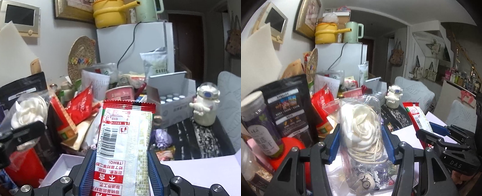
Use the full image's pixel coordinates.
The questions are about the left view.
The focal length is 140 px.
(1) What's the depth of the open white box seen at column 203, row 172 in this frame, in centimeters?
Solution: 21.2 cm
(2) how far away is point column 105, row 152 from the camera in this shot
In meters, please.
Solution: 0.115 m
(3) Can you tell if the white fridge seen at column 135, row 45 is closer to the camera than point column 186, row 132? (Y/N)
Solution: N
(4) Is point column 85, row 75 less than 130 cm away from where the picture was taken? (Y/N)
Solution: Y
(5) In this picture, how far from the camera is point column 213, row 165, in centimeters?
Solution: 22.0 cm
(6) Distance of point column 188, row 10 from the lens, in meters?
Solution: 2.761 m
